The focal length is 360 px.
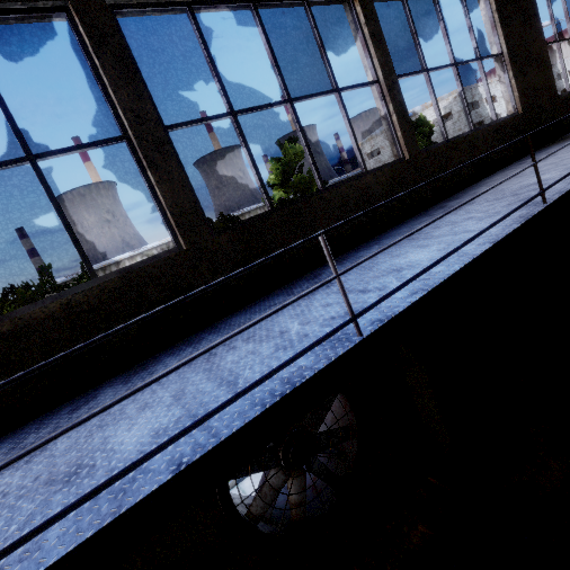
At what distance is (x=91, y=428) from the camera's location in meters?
2.53

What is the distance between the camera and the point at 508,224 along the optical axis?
124 inches

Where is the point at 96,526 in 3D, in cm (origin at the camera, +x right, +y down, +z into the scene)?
(-74, 95, 144)

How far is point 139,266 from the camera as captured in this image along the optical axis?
3944 millimetres

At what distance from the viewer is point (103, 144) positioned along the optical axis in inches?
151

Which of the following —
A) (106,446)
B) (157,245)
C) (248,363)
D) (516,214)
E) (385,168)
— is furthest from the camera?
(157,245)

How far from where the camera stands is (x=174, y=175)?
4.10 metres

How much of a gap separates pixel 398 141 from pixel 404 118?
394 mm

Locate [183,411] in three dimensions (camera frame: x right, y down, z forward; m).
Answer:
(-0.60, 0.76, 2.16)

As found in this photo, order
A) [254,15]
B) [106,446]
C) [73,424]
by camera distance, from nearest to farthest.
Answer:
[73,424] < [106,446] < [254,15]

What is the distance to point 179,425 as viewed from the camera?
6.58 ft

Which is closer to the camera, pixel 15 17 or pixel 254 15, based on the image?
pixel 15 17

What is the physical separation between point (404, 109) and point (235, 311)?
447 centimetres

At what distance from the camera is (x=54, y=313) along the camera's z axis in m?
3.50

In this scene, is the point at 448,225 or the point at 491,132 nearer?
the point at 448,225

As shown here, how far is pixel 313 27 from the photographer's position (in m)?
5.25

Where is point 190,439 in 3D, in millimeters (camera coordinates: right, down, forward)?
(-459, 766, 1792)

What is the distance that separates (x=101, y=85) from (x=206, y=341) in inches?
114

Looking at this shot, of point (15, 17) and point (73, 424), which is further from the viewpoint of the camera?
point (15, 17)

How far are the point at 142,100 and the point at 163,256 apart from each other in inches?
66.2

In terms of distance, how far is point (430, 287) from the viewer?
8.02 feet

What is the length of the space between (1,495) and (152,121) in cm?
355

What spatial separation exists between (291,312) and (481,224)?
212 centimetres
